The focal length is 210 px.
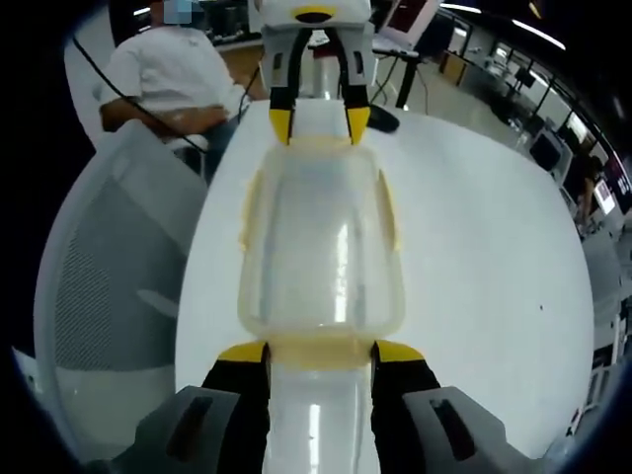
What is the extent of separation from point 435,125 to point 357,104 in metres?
0.391

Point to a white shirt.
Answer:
(173, 79)

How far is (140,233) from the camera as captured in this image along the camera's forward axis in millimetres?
181

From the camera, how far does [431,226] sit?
0.265 meters

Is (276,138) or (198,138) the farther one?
(198,138)

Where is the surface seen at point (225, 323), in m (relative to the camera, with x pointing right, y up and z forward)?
(-0.103, -0.088, 0.202)

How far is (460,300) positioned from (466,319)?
2.8cm

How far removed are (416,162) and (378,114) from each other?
4.86 inches

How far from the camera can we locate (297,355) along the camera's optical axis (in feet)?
0.362

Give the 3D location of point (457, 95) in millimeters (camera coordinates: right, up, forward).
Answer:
(2438, 2615, 2363)

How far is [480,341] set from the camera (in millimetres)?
195

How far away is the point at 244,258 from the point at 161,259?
0.116m

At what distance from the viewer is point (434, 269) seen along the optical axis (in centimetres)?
23.9

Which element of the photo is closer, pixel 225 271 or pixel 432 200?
pixel 225 271

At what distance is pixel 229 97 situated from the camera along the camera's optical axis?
1.760 feet

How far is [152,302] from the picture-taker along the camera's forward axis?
188 millimetres

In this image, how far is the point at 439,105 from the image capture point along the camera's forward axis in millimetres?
1984

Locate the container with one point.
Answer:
[321, 247]

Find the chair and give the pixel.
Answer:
(109, 276)

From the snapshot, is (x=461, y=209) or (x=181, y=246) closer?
(x=181, y=246)
